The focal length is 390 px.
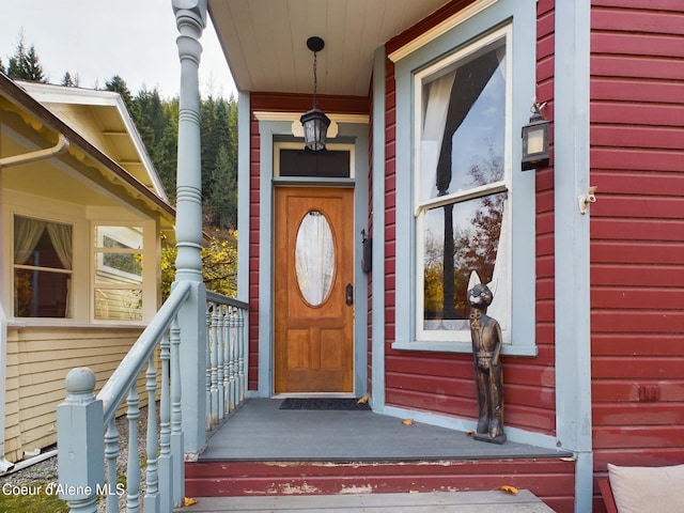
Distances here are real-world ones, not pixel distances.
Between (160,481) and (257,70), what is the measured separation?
113 inches

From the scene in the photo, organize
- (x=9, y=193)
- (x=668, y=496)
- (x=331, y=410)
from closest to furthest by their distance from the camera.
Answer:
(x=668, y=496) < (x=331, y=410) < (x=9, y=193)

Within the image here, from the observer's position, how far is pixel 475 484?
1.77 m

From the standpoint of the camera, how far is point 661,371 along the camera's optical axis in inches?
74.2

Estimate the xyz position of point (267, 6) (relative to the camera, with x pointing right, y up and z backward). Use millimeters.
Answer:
(-472, 1585, -2461)

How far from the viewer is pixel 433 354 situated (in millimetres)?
2350

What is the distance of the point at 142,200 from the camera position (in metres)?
5.34

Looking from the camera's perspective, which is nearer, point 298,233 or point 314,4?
point 314,4

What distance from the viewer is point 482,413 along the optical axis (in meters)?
2.02

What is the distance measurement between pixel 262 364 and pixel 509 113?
2564 mm

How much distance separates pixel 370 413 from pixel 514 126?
6.56 feet

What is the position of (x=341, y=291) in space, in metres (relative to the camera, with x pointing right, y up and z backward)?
(0.00, -0.31, -3.42)

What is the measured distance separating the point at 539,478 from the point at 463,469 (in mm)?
363

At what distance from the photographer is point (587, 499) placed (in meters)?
1.81

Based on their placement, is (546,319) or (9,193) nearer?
(546,319)

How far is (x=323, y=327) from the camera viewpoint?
3383 mm

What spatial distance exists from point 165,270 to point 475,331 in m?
8.05

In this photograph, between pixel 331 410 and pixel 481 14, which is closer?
pixel 481 14

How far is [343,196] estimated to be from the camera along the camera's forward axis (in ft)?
11.5

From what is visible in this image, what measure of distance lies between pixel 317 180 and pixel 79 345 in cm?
339

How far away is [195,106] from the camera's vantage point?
1.98m

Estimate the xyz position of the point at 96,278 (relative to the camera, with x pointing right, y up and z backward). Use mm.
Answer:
(-3422, -306, -5406)

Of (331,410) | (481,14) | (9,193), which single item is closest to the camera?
(481,14)
